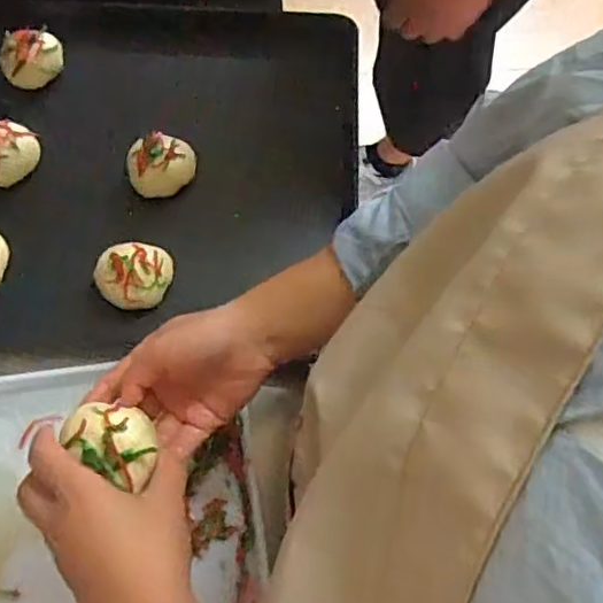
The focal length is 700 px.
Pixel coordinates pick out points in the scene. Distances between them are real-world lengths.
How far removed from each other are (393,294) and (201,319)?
0.195 m

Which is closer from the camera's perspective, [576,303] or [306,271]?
[576,303]

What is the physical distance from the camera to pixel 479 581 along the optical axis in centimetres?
23.6

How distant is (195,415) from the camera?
1.700 ft

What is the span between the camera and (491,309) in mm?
247

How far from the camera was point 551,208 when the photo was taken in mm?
245

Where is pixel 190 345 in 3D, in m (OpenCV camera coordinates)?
(-0.078, 0.029, 0.486)

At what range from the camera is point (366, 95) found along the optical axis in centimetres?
134.8

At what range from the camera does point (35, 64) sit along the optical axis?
70.9cm

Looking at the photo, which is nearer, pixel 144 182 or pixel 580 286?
pixel 580 286

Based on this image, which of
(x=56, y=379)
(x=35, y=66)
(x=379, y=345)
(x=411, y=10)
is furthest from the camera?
(x=411, y=10)

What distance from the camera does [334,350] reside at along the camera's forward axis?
1.157ft

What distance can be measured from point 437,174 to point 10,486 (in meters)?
0.453

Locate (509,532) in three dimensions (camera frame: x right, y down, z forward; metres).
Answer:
(0.060, 0.067, 0.223)

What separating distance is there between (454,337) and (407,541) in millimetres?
74

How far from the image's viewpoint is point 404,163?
1.463 m

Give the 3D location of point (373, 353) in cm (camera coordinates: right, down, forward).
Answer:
(3.3, 2.3, 33.3)

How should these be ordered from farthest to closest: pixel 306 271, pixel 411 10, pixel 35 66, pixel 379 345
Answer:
pixel 411 10
pixel 35 66
pixel 306 271
pixel 379 345

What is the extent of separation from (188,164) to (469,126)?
350 mm

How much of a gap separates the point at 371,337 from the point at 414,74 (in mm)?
980

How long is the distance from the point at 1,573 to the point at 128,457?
0.713 feet

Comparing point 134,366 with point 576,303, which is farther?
point 134,366

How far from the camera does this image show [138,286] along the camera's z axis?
0.636m
